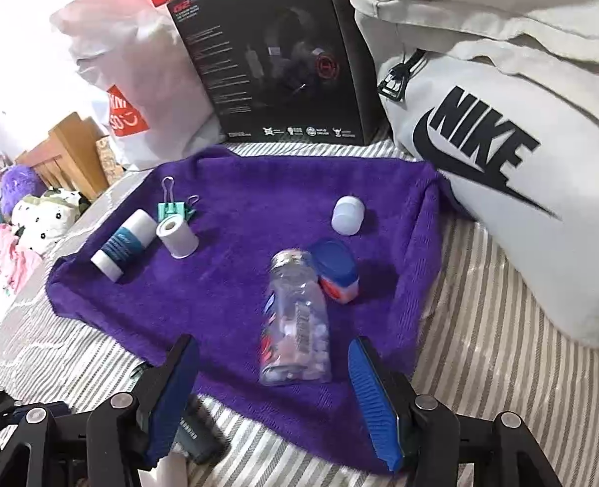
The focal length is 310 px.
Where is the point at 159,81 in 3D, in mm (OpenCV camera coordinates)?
(-179, -218, 333)

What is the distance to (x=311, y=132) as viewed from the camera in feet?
1.160

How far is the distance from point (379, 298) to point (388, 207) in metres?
0.080

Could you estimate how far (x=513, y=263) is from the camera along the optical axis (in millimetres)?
174

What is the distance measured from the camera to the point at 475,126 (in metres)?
0.163

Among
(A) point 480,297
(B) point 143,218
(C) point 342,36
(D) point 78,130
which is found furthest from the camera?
(D) point 78,130

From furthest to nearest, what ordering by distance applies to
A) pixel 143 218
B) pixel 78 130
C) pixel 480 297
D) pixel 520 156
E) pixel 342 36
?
pixel 78 130 > pixel 143 218 > pixel 342 36 > pixel 480 297 > pixel 520 156

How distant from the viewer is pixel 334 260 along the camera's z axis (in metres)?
0.179

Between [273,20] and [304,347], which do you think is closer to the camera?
[304,347]

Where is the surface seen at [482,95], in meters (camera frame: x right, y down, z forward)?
(0.118, -0.095, 0.153)

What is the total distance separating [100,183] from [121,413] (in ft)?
3.281

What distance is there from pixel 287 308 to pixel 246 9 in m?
0.304

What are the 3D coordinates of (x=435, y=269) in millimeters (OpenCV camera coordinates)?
(82, 15, 172)

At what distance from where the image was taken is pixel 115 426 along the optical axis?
5.5 cm

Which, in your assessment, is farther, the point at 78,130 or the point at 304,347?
the point at 78,130

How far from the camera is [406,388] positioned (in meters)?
0.081

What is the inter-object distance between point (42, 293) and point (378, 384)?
1.470 ft

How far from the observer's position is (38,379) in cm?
20.9

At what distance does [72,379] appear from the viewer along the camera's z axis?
0.203 meters

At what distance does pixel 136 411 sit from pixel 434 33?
11.36 inches

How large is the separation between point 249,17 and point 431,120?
0.219 m

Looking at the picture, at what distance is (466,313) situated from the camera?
172 mm
